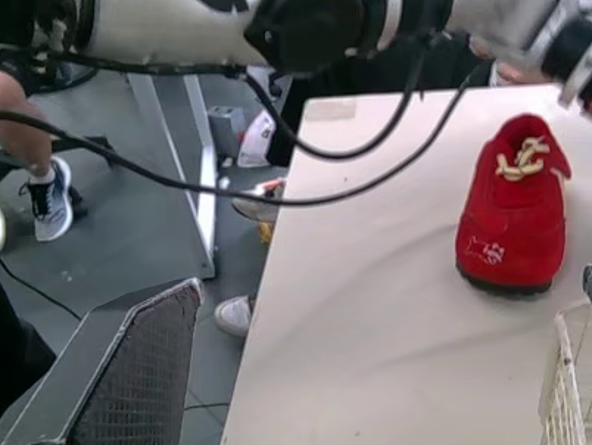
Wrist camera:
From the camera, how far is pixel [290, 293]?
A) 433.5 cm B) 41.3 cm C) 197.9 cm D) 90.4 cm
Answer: B
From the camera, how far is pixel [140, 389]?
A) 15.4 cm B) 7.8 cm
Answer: B
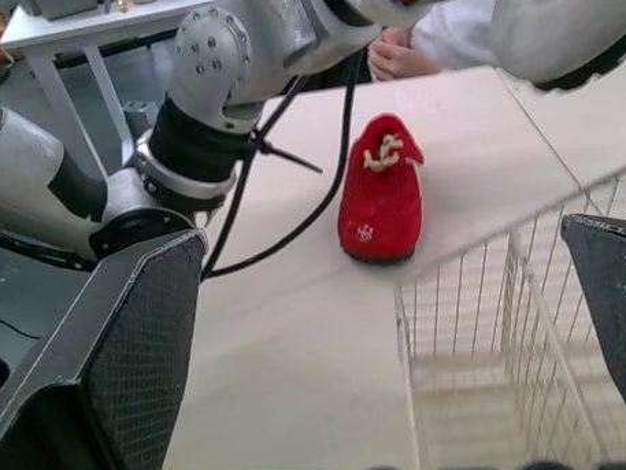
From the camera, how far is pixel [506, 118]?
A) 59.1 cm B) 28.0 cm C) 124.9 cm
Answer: A
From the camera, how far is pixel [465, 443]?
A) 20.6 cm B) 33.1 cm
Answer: B
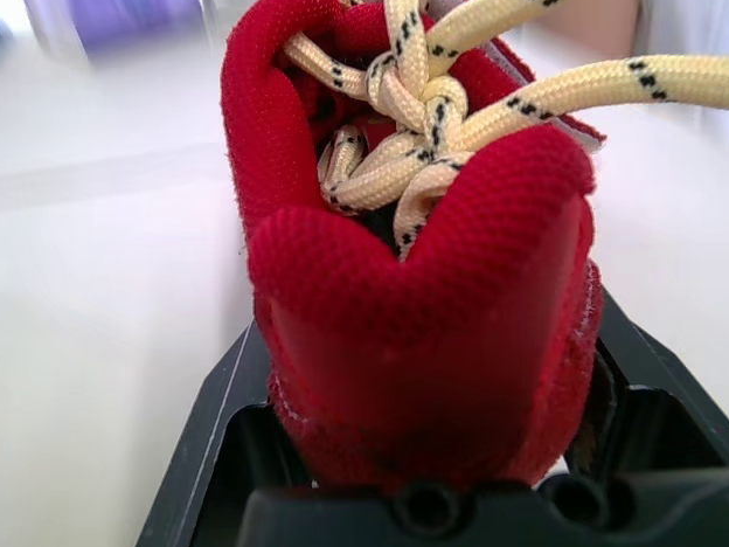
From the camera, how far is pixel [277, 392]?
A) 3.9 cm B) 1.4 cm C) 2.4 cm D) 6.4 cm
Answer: D
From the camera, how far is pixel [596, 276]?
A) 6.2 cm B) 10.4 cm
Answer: A
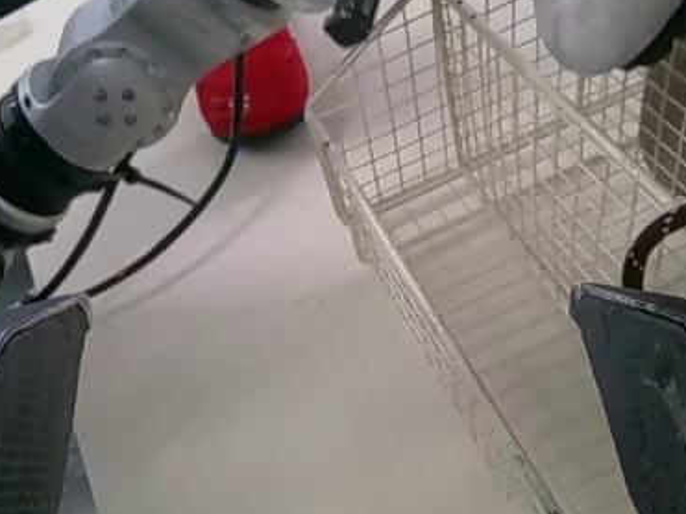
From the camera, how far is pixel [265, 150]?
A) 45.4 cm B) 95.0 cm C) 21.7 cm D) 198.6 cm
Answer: A
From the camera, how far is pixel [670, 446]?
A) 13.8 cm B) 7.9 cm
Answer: B
